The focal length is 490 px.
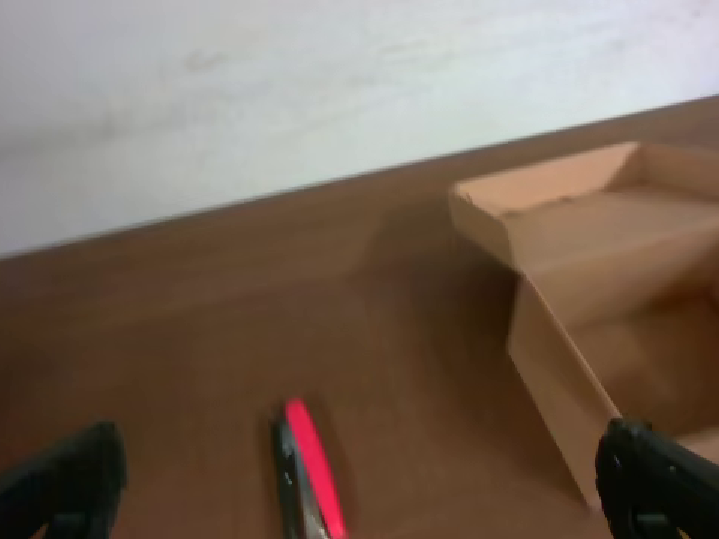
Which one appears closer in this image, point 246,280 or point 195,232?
point 246,280

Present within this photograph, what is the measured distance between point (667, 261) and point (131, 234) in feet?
1.788

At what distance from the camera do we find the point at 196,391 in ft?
1.380

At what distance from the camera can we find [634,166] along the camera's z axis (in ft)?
1.534

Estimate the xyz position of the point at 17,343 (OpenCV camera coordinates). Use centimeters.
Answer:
(-33.8, 7.3, 47.9)

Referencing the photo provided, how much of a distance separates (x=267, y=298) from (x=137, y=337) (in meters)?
0.129

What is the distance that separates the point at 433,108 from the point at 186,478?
1.472 feet

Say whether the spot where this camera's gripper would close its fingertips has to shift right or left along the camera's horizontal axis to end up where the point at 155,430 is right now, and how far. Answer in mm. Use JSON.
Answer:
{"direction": "left", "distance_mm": 169}

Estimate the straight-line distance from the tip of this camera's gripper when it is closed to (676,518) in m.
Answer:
0.053

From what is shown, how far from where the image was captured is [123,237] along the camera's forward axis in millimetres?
568

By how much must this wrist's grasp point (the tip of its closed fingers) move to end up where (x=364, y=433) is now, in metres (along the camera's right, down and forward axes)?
(0.004, 0.094, 0.283)

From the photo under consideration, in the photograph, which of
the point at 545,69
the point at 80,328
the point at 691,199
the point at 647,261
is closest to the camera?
the point at 647,261

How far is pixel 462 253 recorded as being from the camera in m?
0.492

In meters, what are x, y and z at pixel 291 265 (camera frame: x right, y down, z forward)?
(-0.071, -0.004, 0.508)

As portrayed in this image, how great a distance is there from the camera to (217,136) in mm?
530

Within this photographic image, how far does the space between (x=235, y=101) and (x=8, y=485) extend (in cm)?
49.1

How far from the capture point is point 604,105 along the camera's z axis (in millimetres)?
601

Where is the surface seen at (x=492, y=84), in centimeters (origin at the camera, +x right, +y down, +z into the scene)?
(15.1, -21.1, 55.1)

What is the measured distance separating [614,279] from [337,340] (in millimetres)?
234

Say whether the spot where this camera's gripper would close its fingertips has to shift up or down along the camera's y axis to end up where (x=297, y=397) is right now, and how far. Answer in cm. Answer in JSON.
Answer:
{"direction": "down", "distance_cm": 7.3}

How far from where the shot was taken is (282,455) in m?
0.361

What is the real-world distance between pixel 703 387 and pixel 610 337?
74 mm

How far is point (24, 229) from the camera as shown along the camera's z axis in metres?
0.559

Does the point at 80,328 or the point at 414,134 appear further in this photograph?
the point at 414,134

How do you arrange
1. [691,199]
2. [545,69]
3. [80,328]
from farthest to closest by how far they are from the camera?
1. [545,69]
2. [80,328]
3. [691,199]

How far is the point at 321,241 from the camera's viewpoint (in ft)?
1.723

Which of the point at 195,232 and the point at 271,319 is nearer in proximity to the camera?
the point at 271,319
